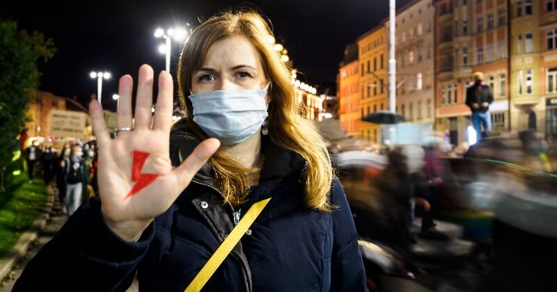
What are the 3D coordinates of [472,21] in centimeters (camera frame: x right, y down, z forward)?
(1887, -1216, 5009)

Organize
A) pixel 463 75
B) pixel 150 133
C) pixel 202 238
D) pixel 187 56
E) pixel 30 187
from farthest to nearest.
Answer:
pixel 463 75 → pixel 30 187 → pixel 187 56 → pixel 202 238 → pixel 150 133

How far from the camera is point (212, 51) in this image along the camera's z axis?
7.99 feet

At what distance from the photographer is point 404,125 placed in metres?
9.86

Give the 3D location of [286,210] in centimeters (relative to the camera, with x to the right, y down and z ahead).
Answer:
(4, 29, 229)

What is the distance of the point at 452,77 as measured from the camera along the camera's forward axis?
2083 inches

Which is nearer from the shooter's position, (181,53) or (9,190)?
(181,53)

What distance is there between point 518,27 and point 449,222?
135 feet

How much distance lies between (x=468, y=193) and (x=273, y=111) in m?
3.48

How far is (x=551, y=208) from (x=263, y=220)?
2725 mm

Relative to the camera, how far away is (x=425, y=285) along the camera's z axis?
667cm

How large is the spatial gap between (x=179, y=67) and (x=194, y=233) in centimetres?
98

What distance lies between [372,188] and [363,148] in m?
3.86

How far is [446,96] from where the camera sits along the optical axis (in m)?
54.3

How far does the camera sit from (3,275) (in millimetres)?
8289

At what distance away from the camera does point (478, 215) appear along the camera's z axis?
5.12m

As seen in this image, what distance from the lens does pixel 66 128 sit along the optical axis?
18.2m

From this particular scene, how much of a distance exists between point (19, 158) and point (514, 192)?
760 inches

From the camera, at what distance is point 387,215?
6500mm

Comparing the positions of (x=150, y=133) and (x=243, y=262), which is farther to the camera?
(x=243, y=262)

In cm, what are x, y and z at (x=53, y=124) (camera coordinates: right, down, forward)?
(-793, -77, 1812)

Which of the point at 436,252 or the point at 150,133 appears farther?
the point at 436,252

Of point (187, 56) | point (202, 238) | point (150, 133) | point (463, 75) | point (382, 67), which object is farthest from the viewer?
point (382, 67)
